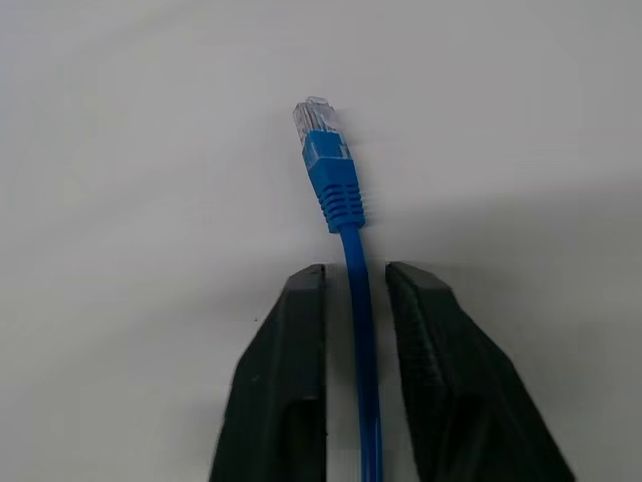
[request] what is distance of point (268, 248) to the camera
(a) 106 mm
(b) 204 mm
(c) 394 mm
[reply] a
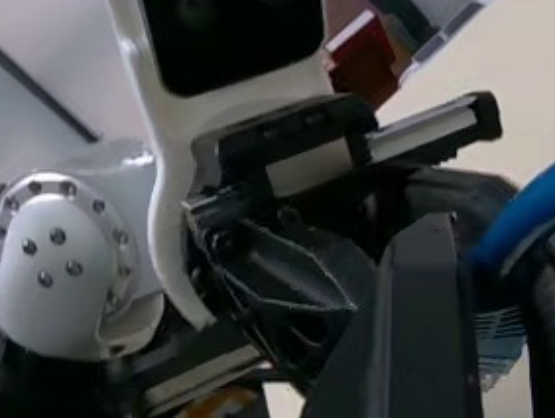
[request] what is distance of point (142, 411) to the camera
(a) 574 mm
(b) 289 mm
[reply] b
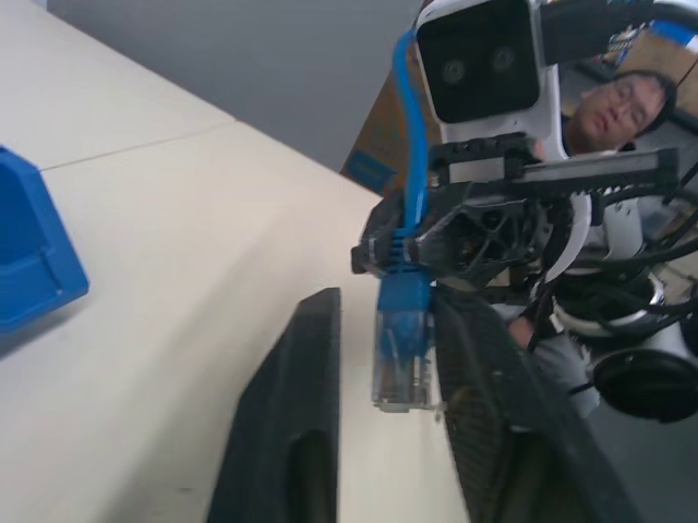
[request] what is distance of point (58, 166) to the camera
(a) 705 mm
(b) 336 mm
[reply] b
